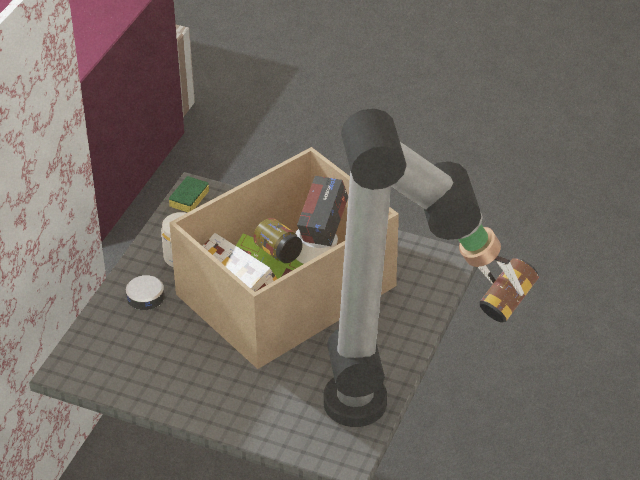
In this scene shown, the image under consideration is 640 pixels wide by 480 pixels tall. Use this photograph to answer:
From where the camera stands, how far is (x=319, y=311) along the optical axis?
3561 millimetres

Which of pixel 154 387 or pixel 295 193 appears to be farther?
pixel 295 193

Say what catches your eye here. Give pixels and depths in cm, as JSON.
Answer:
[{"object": "can", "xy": [507, 293], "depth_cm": 324.9}, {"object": "sponge", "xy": [188, 194], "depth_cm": 390.5}]

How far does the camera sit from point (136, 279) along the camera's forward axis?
12.077 feet

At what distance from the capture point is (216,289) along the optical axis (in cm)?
350.7

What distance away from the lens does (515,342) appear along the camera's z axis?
15.864ft

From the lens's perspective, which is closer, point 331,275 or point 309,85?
point 331,275

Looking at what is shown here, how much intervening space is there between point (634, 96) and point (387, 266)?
2.338 m

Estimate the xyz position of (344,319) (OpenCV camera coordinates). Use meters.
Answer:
(0.049, 0.158, 3.243)

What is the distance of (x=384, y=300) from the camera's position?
3.676 meters

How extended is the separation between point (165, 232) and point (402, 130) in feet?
6.605

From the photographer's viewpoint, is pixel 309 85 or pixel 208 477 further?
pixel 309 85

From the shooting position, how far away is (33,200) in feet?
12.794

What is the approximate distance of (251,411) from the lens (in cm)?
343.5

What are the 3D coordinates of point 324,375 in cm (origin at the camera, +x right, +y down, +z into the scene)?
(1.0, 29.1, 350.9)

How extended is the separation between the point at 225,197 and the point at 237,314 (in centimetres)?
28.7

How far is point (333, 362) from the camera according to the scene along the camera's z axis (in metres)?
3.334

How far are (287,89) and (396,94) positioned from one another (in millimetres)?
384
